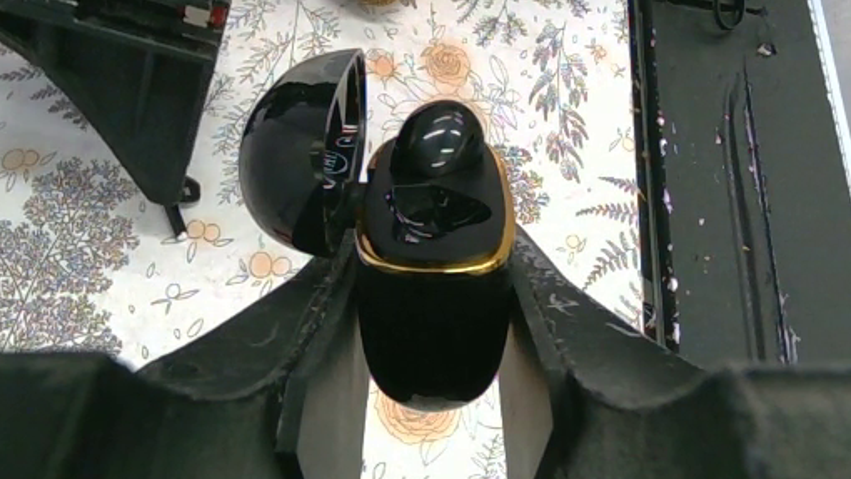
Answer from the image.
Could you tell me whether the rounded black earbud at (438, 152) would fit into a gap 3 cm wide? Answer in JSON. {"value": true}
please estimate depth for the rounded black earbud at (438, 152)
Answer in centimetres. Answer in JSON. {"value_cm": 11.4}
